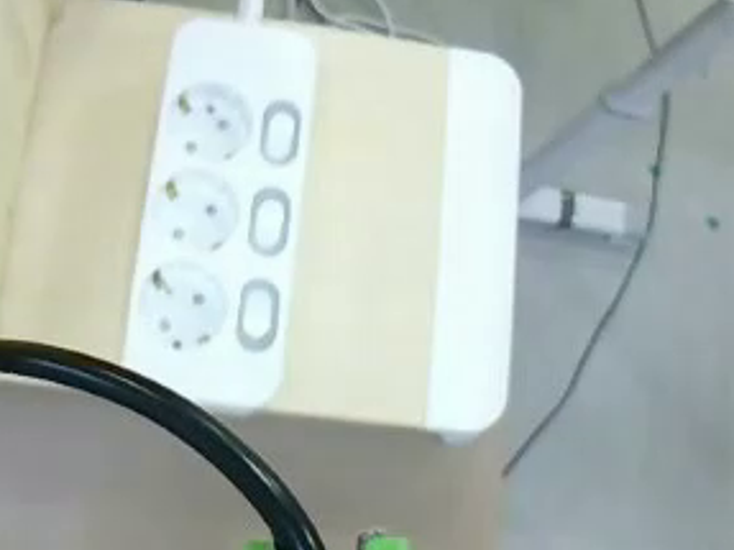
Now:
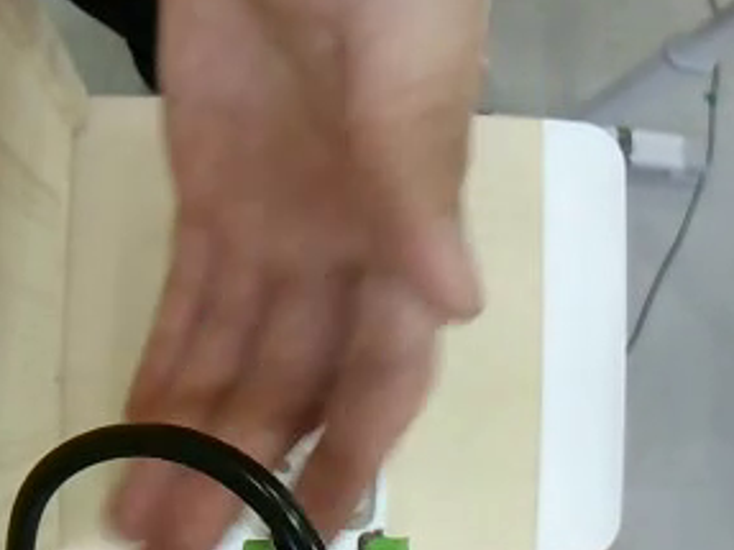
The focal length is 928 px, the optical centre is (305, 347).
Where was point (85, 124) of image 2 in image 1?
[61, 13]
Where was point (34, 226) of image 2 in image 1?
[3, 58]
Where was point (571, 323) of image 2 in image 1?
[466, 218]
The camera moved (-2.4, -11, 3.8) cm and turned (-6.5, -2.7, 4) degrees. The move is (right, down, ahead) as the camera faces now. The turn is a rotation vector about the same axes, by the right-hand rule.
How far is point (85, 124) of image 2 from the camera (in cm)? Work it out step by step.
In image 1: (61, 13)
Lens distortion: too large to triangulate
Estimated depth ≈ 38.4 cm
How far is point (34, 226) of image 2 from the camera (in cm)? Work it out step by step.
In image 1: (3, 58)
Lens distortion: too large to triangulate
Estimated depth ≈ 31.2 cm
